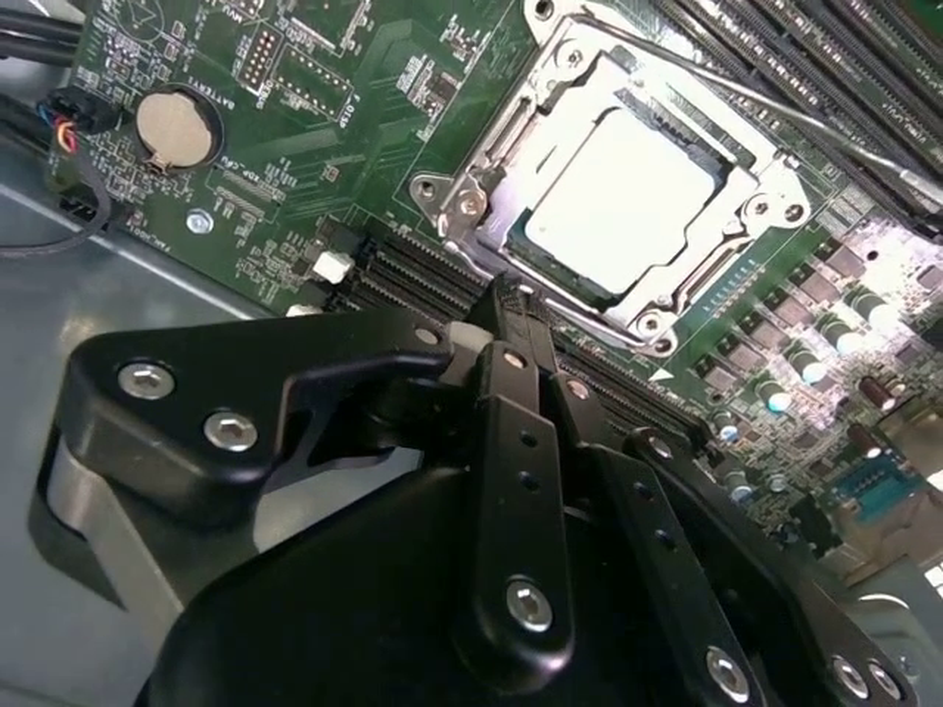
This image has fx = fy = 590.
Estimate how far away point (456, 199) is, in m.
0.167
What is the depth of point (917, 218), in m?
0.169
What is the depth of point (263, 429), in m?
0.073
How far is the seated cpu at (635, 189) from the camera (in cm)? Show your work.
Actual size ≈ 4.4 cm
Endpoints: (576, 271), (670, 142)
Size in the image = sqrt((670 - 576)^2 + (271 - 142)^2) = 160 px
Distance from the camera = focal length * actual size / size in the image = 590 * 4.4 / 160 = 16.2 cm
